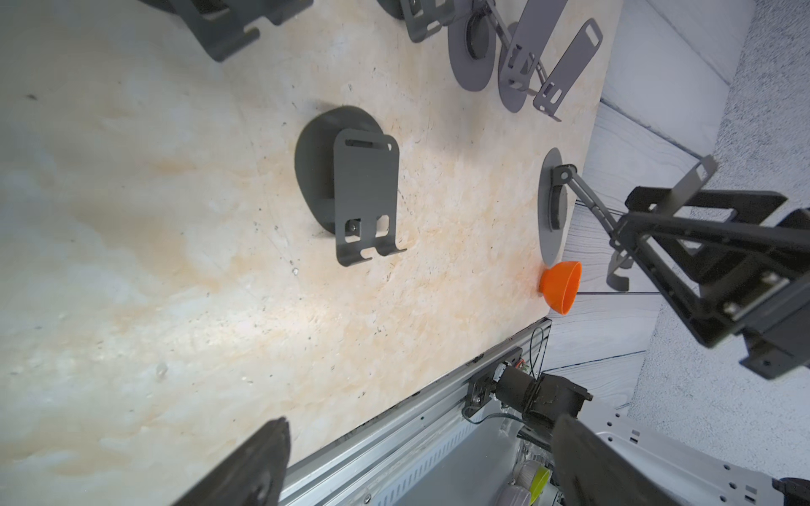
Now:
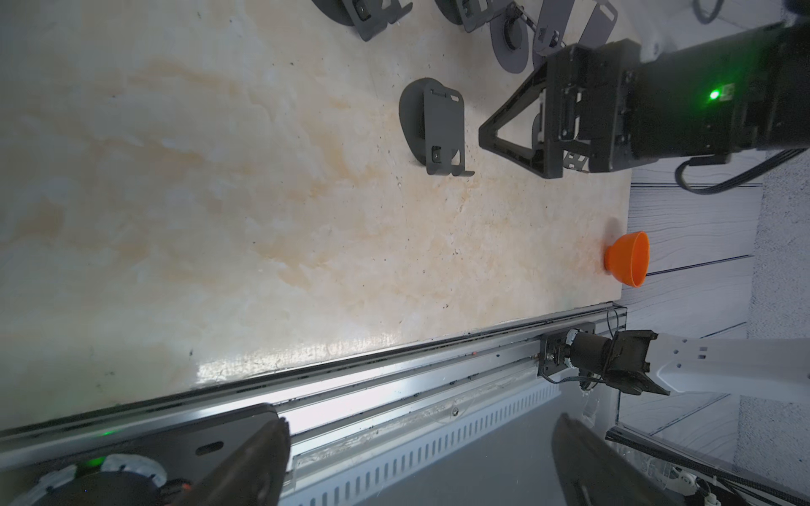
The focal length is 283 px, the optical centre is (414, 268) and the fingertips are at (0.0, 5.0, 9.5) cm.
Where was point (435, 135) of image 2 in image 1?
[351, 204]
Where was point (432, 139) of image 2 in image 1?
[347, 210]
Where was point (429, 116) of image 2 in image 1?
[342, 176]
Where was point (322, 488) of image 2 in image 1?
out of view
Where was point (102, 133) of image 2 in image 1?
out of view
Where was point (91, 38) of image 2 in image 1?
out of view
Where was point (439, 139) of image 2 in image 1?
[358, 209]
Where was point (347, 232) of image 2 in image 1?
[200, 362]
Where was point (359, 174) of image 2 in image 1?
[219, 273]
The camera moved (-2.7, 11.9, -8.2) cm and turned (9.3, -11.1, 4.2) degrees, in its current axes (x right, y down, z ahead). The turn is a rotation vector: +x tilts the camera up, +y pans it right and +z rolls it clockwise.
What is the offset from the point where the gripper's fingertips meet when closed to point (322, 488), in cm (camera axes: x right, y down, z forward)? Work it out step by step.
Same point in image 1: out of view, so can't triangulate
Estimated depth ≈ 26.0 cm
Right of the camera ≈ -8.5 cm
Down from the camera ≈ 19.0 cm
Offset = (right, down, depth) - fingertips = (-8.5, 19.0, 26.0) - (0.0, 5.0, 9.5) = (-8.5, 14.0, 16.5) cm
Between the fingers? no
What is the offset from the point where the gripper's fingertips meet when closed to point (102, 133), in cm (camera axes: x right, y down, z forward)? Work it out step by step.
Same point in image 1: out of view, so can't triangulate
Estimated depth ≈ 16.3 cm
Right of the camera ≈ -18.0 cm
Down from the camera ≈ -7.3 cm
Offset = (right, down, depth) - fingertips = (-18.0, -7.3, 16.3) - (0.0, 5.0, 9.5) = (-18.0, -12.3, 6.8) cm
Between the fingers? no
